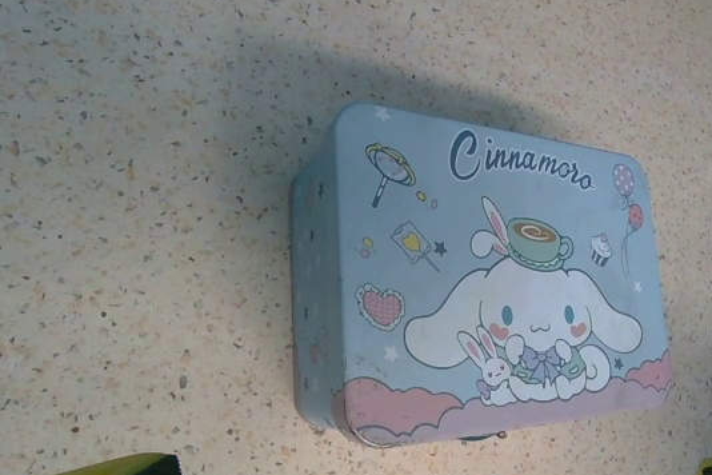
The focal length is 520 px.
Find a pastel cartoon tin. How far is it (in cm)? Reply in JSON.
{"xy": [478, 284], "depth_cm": 21.0}
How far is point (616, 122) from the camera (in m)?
0.389
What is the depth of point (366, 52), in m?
0.290
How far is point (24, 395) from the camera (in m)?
0.193
